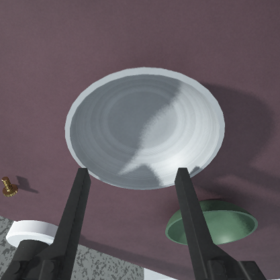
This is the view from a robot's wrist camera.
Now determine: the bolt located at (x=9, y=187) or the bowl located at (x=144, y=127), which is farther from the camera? bolt
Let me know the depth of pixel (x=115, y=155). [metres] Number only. 0.147
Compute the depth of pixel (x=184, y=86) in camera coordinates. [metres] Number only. 0.101
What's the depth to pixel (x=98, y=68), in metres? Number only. 0.110
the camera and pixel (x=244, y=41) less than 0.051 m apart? No
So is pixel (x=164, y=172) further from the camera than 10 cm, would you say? Yes
